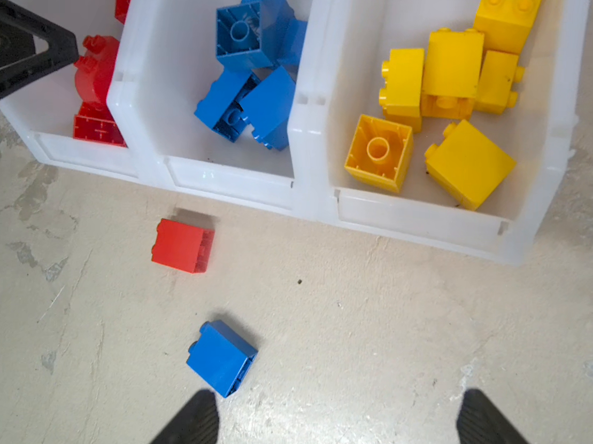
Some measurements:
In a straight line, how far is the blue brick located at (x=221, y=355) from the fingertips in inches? 7 inches
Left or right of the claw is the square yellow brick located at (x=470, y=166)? Right
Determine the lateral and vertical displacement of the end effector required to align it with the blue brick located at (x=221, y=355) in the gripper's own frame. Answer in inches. Left 3 inches; down 4 inches
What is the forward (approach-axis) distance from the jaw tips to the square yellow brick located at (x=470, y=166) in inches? 5 inches
